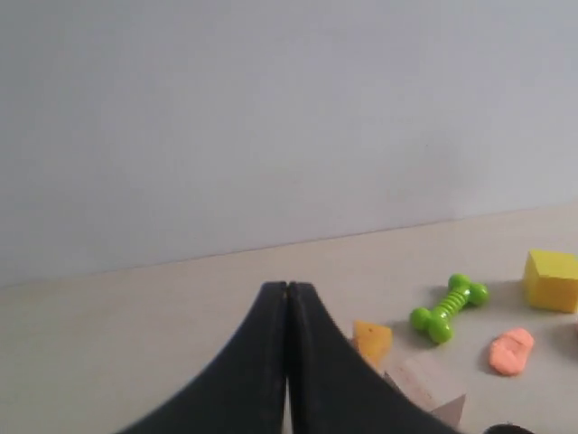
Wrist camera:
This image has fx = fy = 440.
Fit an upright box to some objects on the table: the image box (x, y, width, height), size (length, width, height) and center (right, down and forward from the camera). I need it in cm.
green dumbbell toy: [410, 274, 79, 70]; [11.8, 5.5, 2.9]; [22.5, 12.9, 63.3] cm

